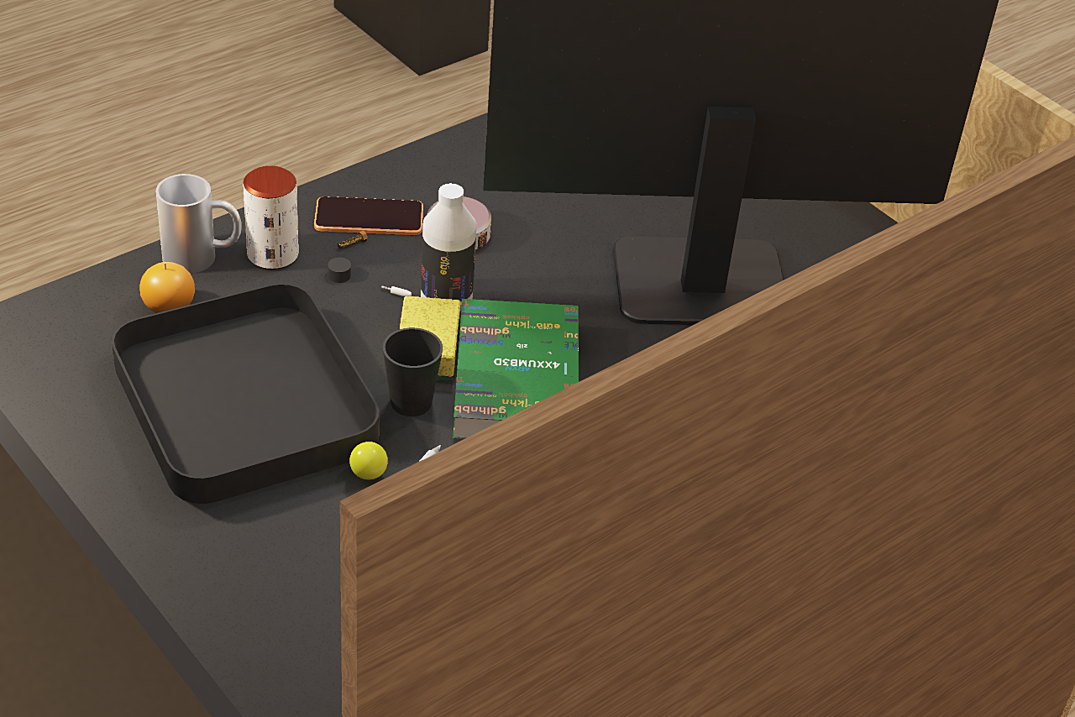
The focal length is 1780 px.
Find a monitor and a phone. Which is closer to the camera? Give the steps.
Monitor: at (727, 119), depth ≈ 211.5 cm
Phone: at (369, 216), depth ≈ 237.0 cm
Compare the depths: 211.5 < 237.0
Closer to the camera: monitor
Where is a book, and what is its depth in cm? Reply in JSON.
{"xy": [511, 359], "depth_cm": 213.8}
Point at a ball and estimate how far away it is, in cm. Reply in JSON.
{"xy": [369, 460], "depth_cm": 199.5}
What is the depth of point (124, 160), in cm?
388.7
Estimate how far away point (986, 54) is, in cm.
445.4
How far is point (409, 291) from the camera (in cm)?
226.1
